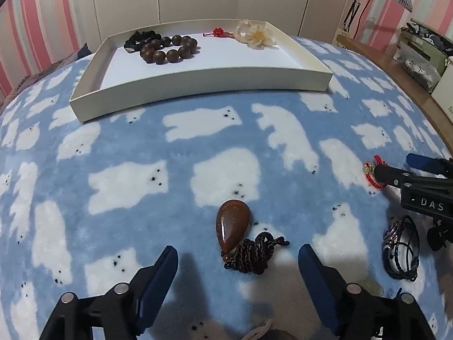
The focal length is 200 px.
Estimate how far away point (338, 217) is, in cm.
15.7
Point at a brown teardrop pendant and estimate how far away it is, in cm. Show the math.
Pixel: (233, 219)
Opposite edges: (228, 252), (236, 199)
Apparent span = sqrt((236 - 228)**2 + (252 - 199)**2) = 54 px
Real span ~ 3.7 cm
Distance = focal length * real span / apparent span = 200 * 3.7 / 54 = 13.7 cm
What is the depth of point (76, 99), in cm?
14.2
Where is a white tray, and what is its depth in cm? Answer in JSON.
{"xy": [118, 80], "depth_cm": 21.0}
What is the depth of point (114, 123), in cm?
17.6
